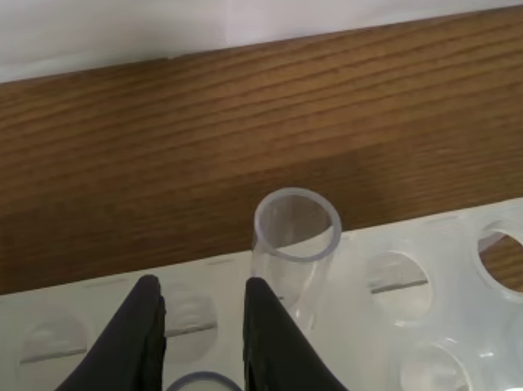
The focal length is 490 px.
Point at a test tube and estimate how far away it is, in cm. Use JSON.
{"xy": [297, 225], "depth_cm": 13.8}
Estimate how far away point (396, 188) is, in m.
0.239
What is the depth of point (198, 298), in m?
0.125
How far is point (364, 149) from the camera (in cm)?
25.0
